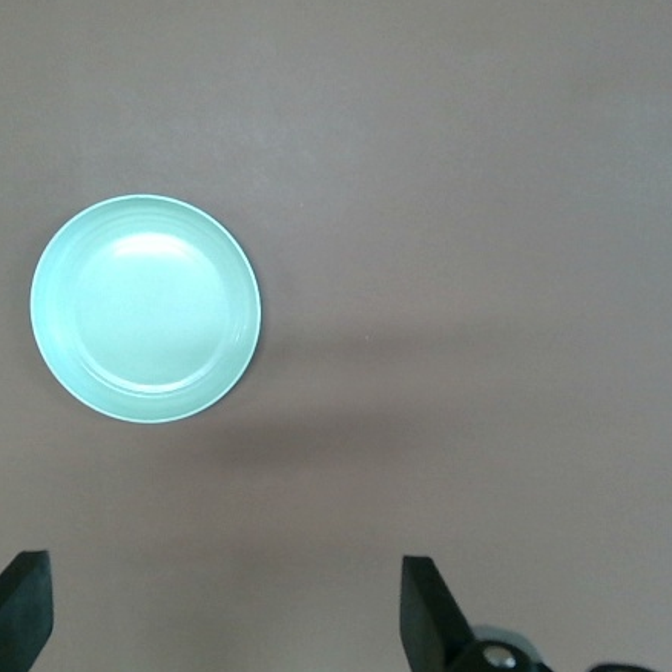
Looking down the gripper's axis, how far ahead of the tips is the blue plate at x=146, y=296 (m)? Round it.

Roughly 0.38 meters.

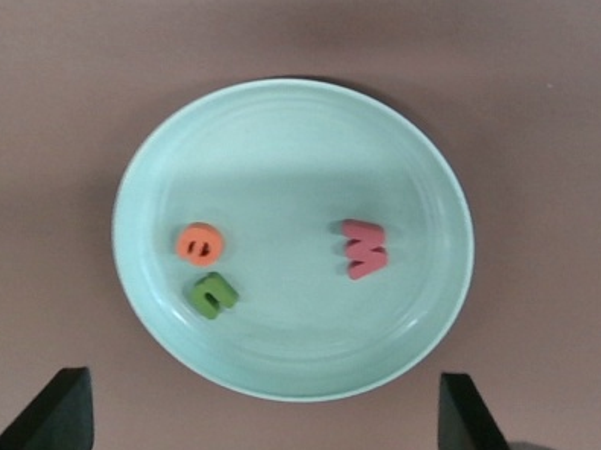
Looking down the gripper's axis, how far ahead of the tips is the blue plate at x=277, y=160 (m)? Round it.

Roughly 0.17 meters.

